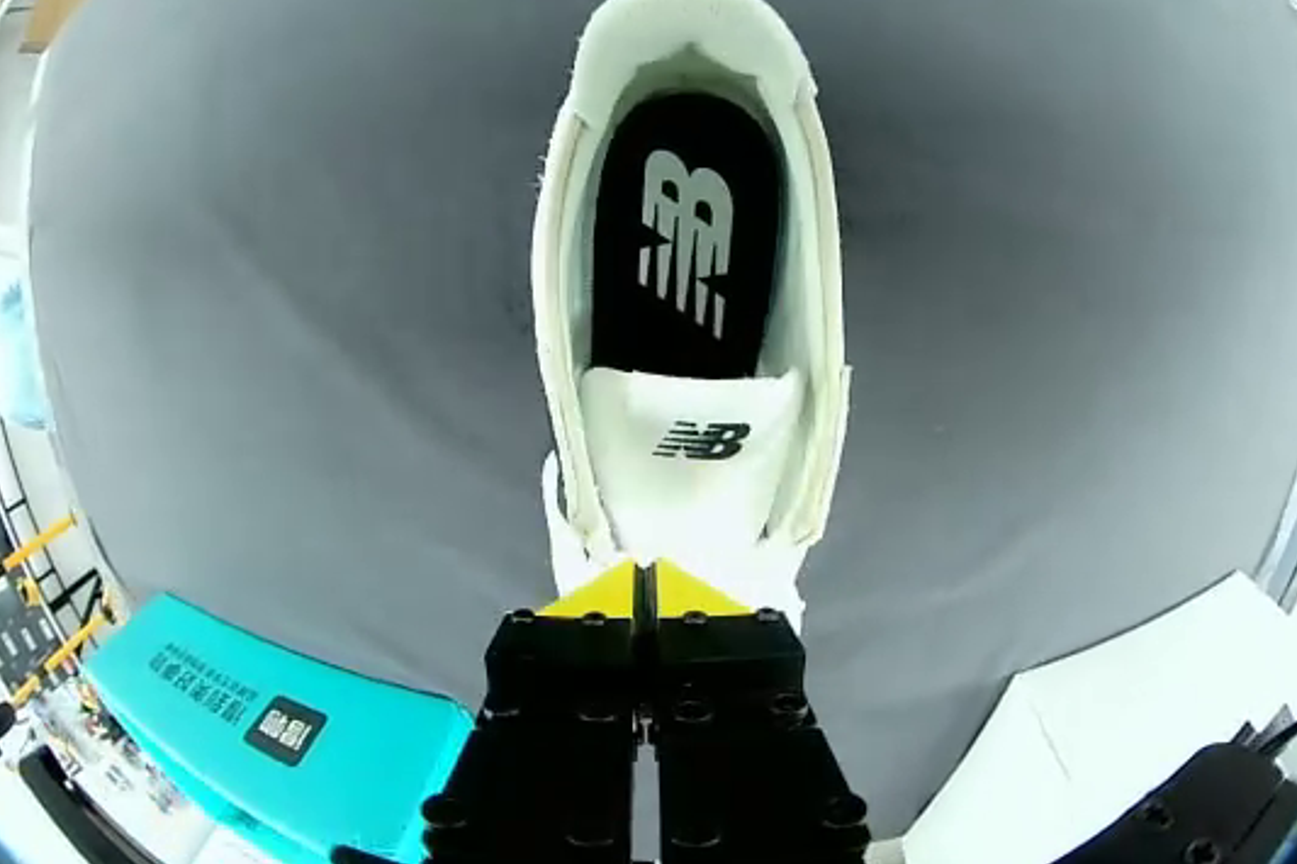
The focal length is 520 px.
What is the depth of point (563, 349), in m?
0.127
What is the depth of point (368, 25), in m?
0.183
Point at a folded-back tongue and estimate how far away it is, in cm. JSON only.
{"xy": [687, 451], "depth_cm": 12.9}
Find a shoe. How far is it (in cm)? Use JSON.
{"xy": [687, 242], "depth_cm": 16.1}
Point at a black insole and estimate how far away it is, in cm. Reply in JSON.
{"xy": [692, 169], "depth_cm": 15.3}
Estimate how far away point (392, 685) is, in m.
0.293
